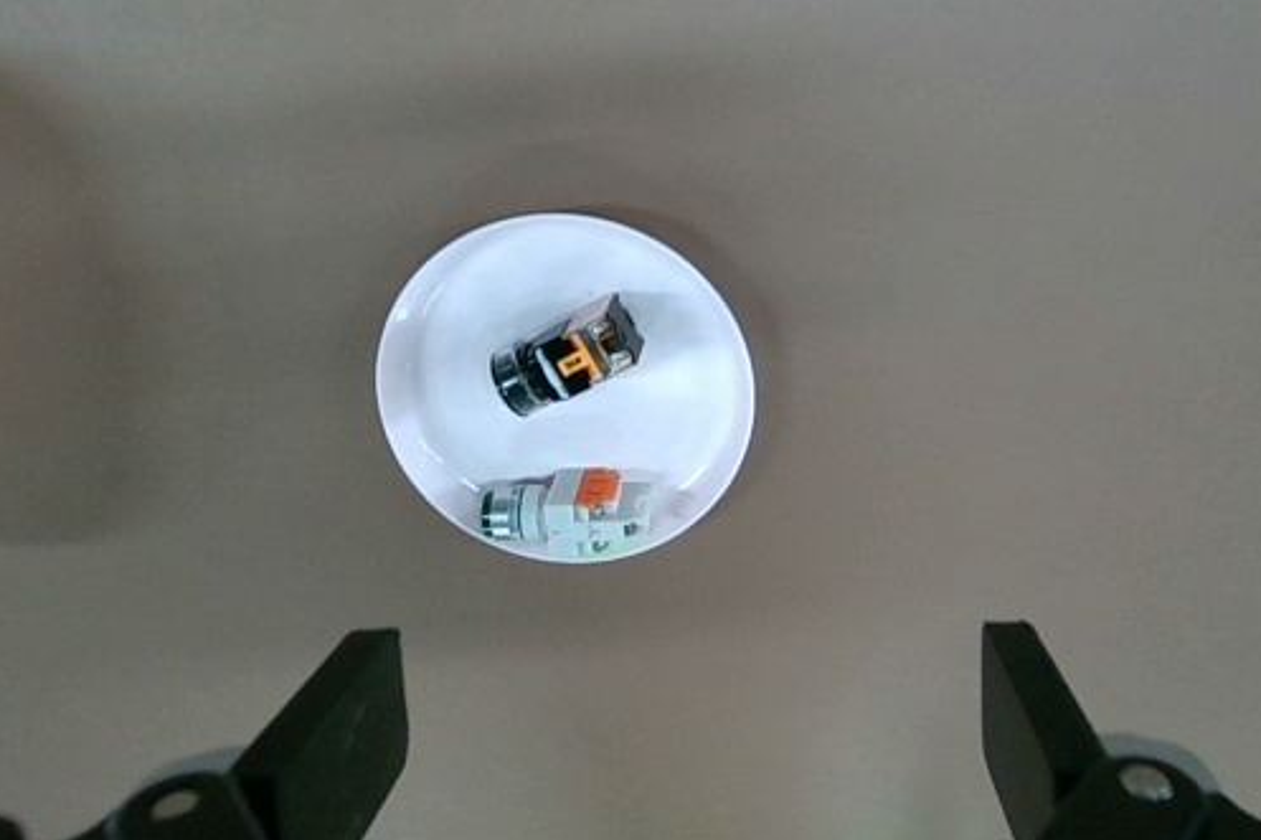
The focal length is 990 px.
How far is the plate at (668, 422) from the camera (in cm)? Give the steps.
Real size ≈ 18.5 cm
Edges: (376, 388), (754, 388)
Apparent size = 754 − 376 = 378 px
Depth = focal length × real size / apparent size = 990 × 18.5 / 378 = 48.5 cm
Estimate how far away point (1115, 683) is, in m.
0.547
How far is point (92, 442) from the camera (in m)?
0.509
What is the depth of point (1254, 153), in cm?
45.8
